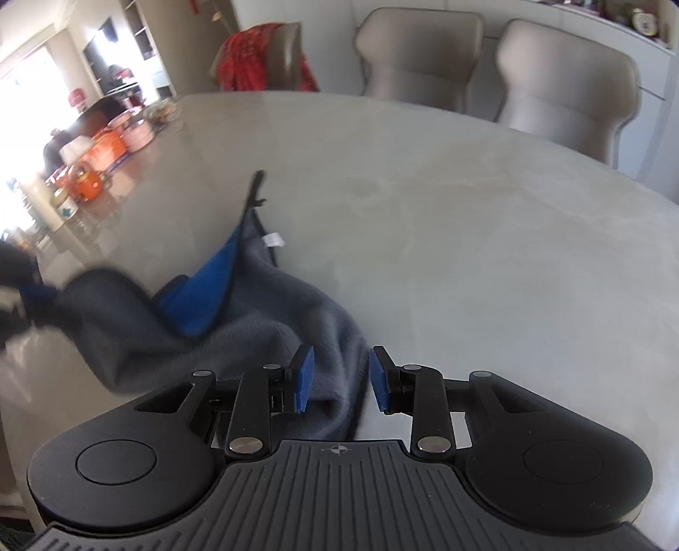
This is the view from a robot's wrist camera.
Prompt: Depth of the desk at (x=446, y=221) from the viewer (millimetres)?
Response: That's 331 millimetres.

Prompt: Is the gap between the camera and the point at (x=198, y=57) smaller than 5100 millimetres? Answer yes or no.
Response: Yes.

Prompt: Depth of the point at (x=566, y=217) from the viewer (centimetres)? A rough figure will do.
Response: Looks like 31 centimetres.

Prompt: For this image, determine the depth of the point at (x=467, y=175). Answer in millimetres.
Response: Looks like 371 millimetres.

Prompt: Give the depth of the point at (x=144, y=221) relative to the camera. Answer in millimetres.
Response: Somewhere near 455 millimetres.

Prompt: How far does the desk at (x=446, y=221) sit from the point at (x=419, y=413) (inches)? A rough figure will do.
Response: I get 12 inches.

